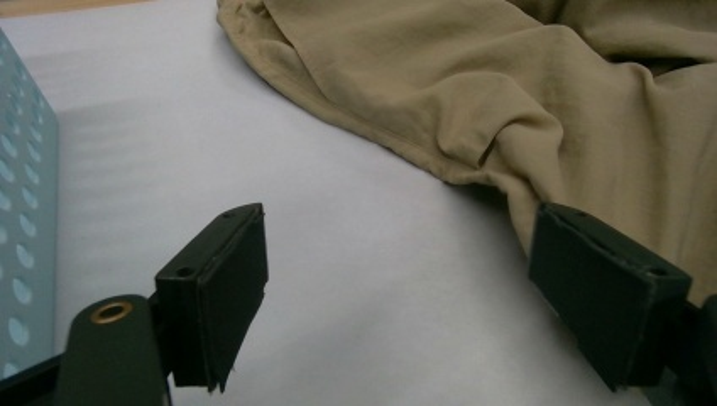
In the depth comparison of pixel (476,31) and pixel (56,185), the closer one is pixel (56,185).
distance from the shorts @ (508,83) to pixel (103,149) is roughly 9 inches
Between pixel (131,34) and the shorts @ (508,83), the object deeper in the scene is pixel (131,34).
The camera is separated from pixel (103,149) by 8 inches.
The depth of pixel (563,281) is 3 inches.
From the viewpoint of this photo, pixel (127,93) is 9 inches away.
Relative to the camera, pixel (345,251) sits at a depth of 7 inches.
